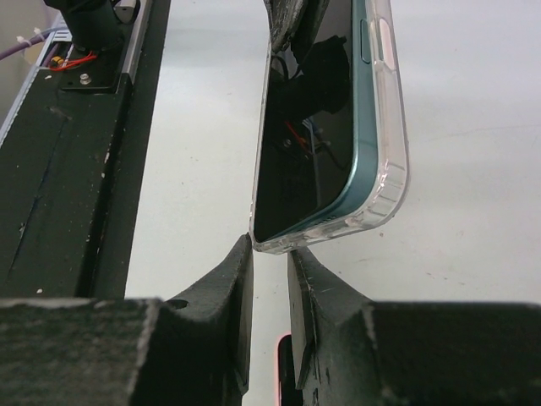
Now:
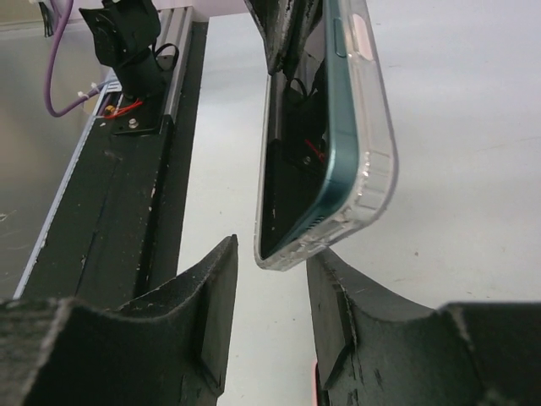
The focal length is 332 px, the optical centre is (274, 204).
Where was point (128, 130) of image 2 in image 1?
[79, 86]
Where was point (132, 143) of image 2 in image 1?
[83, 101]
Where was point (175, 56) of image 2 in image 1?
[136, 8]
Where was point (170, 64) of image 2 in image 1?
[130, 17]
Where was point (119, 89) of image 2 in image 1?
[69, 39]
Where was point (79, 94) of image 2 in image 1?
[19, 39]
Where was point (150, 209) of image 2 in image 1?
[102, 175]
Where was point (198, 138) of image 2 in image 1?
[159, 102]
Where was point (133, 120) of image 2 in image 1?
[85, 75]
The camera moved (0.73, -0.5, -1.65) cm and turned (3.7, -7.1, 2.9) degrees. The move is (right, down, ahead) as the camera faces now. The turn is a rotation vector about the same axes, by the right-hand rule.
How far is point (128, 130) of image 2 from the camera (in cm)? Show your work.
Same point in image 1: (79, 86)
Lens distortion: small
Corrected for the turn = (79, 86) rotated by (-3.7, 7.1, -2.9) degrees = (129, 124)
Parallax in y = 124 - 130 = -6 px, too small to triangulate
Estimated depth ≈ 46.6 cm
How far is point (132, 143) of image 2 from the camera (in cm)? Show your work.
Same point in image 1: (83, 101)
Lens distortion: small
Corrected for the turn = (83, 101) rotated by (-3.7, 7.1, -2.9) degrees = (133, 137)
Parallax in y = 137 - 143 = -6 px, too small to triangulate
Estimated depth ≈ 45.7 cm
